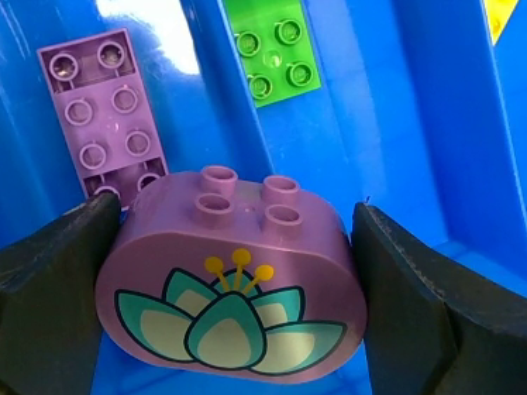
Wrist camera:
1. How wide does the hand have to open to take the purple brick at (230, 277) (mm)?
53 mm
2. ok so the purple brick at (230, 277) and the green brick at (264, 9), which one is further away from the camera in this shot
The green brick
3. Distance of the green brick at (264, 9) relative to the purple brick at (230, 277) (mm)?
113 mm
